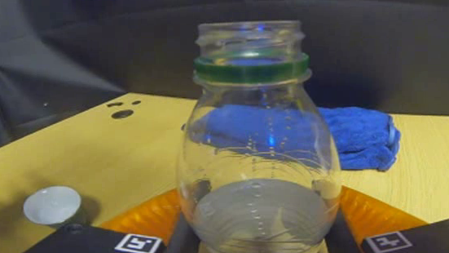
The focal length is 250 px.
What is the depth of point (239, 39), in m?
0.077
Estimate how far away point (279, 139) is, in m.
0.083
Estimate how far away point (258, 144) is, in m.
0.082
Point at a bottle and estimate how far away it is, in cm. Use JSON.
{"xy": [260, 187], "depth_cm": 8.2}
